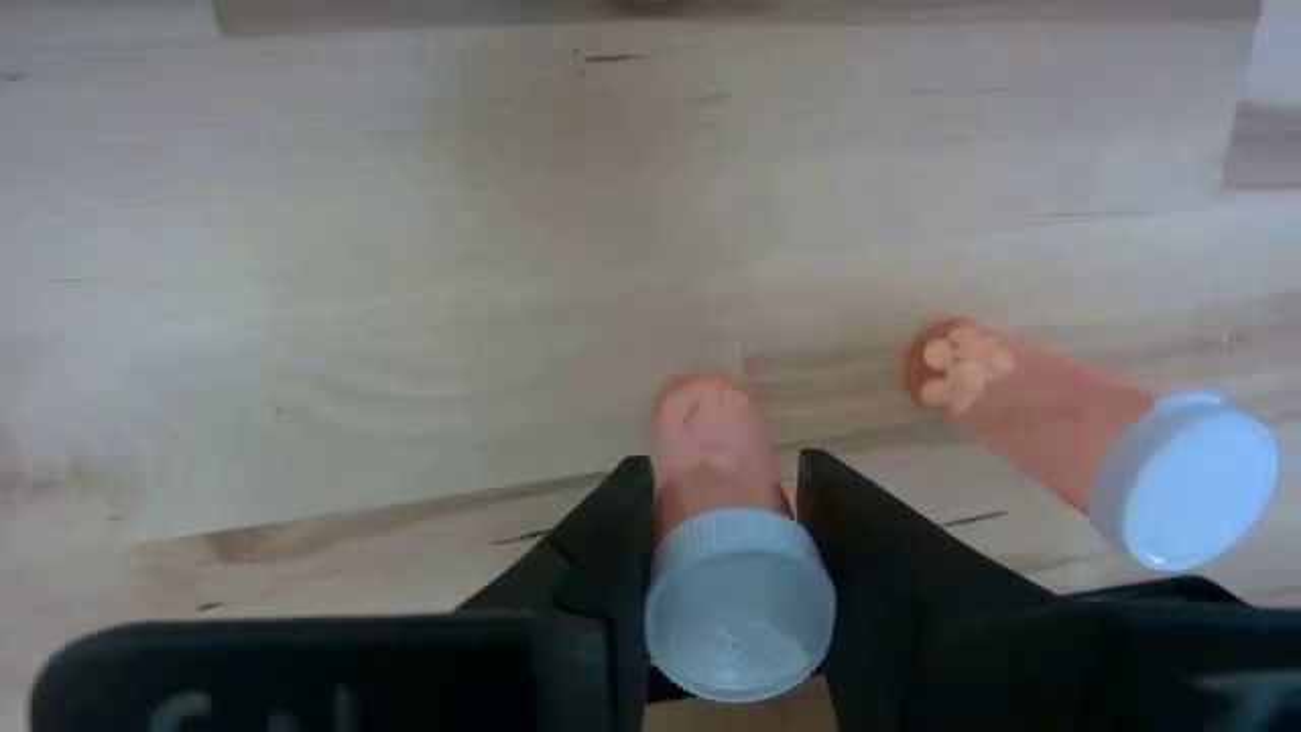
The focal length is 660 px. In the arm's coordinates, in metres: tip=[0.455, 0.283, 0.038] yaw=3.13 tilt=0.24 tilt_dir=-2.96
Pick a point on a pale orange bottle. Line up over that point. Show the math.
Pale orange bottle: at (726, 547)
Going straight down, the gripper lands at: (717, 487)
Gap right in the image ~ -0.008 m
Gap up in the image ~ 0.008 m (measured in the arm's xy plane; from this camera angle, the point appears below the landing spot)
Image right, in the arm's axes = (cos(yaw), sin(yaw)) = (cos(3.13), sin(3.13)) = (-1.000, 0.012)
Image up, in the arm's axes = (-sin(yaw), cos(yaw)) = (-0.012, -1.000)
Move = gap right * image right + gap up * image up = -0.008 * (-1.000, 0.012) + 0.008 * (-0.012, -1.000) = (0.008, -0.008) m
New position = tip + move = (0.455, 0.283) + (0.008, -0.008) = (0.463, 0.275) m
Distance to move = sqrt(0.008**2 + (-0.008)**2) = 0.011 m
Lined up before moving (within 0.02 m)? 0.011 < 0.02, so yes
